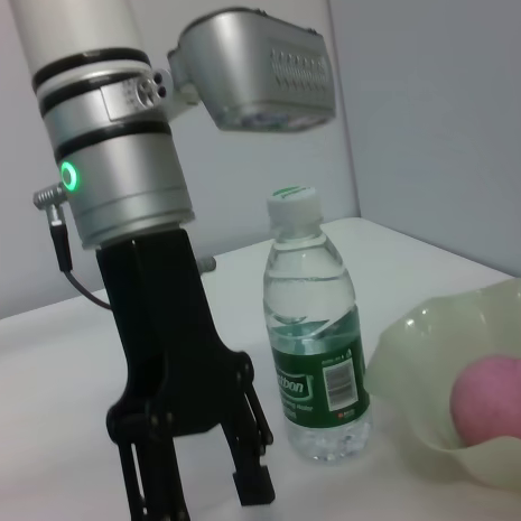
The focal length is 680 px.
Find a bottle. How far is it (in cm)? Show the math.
Location: (310, 301)
Edges: (290, 187), (335, 460)
Span in pixels = sqrt((335 - 290)^2 + (460 - 187)^2) = 277 px
True span: about 18.0 cm
Distance from the camera = focal length * true span / span in pixels = 680 * 18.0 / 277 = 44.2 cm
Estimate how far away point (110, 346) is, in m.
0.67
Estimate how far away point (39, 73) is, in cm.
29.6
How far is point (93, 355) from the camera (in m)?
0.66
